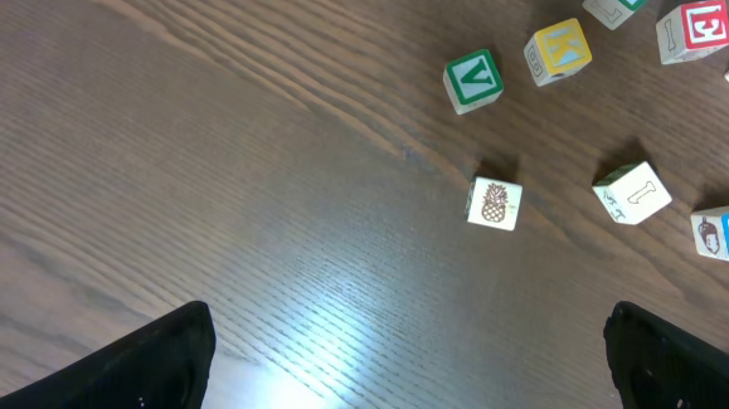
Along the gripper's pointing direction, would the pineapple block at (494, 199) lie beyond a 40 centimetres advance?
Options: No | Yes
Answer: No
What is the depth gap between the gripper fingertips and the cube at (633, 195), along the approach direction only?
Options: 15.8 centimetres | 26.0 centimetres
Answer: 15.8 centimetres
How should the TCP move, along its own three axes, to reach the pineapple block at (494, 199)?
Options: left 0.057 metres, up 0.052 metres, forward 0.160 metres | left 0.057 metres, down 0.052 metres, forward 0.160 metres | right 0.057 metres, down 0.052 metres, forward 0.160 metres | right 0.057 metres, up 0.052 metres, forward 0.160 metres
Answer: right 0.057 metres, down 0.052 metres, forward 0.160 metres
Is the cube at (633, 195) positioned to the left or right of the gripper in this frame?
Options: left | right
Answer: right
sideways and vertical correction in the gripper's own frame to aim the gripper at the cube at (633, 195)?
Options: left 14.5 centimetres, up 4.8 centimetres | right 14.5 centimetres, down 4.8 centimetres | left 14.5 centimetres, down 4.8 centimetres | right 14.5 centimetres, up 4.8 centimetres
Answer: right 14.5 centimetres, down 4.8 centimetres
